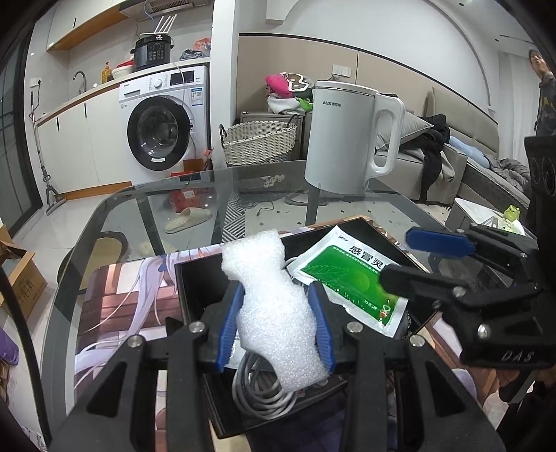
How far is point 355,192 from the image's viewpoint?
0.43 meters

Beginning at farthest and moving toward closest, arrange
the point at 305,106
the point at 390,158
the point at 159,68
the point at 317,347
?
1. the point at 305,106
2. the point at 159,68
3. the point at 390,158
4. the point at 317,347

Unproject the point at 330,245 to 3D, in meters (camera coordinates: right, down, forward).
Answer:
(0.042, 0.012, 0.165)

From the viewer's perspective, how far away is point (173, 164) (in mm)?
1156

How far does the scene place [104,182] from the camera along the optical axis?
1.30m

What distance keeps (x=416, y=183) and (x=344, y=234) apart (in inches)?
58.77

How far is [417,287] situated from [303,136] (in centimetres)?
144.2

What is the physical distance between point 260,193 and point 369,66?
195.5 centimetres

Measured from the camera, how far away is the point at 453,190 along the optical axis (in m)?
1.34

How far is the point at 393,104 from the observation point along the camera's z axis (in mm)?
296

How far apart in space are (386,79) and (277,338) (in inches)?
90.07

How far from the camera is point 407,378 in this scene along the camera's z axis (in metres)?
0.05

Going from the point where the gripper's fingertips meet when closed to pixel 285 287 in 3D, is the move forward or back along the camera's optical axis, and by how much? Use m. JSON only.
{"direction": "back", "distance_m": 0.019}

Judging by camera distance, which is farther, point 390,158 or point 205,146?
point 205,146

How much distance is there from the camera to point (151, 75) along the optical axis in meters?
0.87

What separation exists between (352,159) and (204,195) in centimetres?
30.1

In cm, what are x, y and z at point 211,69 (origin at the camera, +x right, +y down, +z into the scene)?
(-39.1, -96.0, 95.6)

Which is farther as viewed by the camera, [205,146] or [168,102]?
[205,146]

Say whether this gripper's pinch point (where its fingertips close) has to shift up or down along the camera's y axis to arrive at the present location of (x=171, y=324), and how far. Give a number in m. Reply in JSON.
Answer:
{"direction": "down", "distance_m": 0.026}

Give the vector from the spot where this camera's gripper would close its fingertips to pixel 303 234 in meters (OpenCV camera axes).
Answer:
(0.023, -0.032, 0.047)

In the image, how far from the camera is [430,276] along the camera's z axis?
91 mm

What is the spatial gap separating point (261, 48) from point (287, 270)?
75.15 inches

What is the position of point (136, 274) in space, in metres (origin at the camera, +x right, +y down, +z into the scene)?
(-0.173, 0.054, 0.217)

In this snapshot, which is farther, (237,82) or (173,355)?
(237,82)

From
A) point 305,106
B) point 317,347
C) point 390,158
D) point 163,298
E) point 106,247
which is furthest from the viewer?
point 305,106

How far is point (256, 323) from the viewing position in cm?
9.6

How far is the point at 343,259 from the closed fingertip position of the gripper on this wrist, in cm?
5.6
